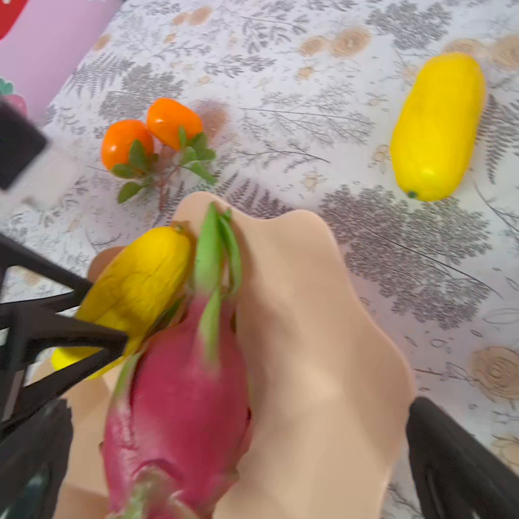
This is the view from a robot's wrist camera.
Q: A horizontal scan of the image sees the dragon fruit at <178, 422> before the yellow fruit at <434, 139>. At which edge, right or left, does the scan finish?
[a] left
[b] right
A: [b] right
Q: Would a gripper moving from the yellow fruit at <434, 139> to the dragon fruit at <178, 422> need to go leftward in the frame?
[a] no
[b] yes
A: [b] yes
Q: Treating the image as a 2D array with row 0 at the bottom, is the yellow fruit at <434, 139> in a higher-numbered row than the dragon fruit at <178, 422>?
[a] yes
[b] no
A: [a] yes
